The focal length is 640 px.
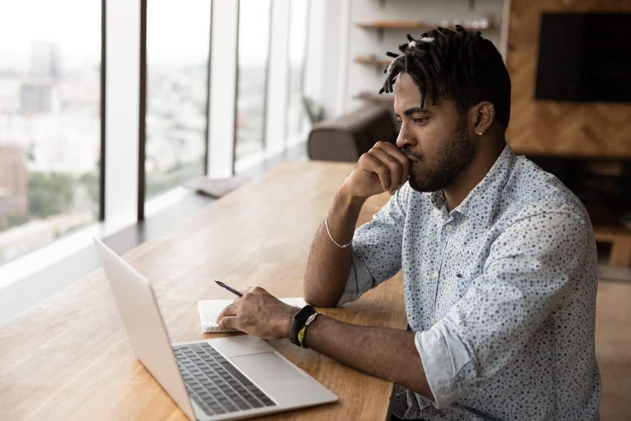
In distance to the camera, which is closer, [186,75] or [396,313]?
[396,313]

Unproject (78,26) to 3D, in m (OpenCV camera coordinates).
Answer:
(-0.97, -0.75, 2.63)

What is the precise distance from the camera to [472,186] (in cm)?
133

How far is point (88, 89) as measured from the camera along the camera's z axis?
2.73 m

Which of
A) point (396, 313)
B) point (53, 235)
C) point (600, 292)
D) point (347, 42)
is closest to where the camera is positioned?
point (396, 313)

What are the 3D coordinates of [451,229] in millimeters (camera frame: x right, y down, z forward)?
(289, 40, 1367)

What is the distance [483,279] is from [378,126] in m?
3.99

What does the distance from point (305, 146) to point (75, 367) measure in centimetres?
525

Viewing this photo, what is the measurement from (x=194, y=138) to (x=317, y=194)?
172cm

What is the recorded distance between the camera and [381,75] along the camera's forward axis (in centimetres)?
739

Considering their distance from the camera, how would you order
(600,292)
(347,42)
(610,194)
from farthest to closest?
(347,42)
(610,194)
(600,292)

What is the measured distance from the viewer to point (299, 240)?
6.41ft

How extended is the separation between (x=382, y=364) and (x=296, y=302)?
392 millimetres

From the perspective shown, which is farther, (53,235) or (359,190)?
(53,235)

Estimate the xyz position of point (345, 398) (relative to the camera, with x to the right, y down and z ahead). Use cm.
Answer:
(5, 29, 101)

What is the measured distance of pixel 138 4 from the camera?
2.56 m

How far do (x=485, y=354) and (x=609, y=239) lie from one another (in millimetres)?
3684

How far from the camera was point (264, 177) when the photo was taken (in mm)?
2961

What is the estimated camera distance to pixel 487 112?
1.28 meters

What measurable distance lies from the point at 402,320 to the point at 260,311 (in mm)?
339

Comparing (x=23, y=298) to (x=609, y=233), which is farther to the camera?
(x=609, y=233)

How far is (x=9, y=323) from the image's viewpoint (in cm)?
124

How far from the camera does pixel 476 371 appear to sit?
1028mm
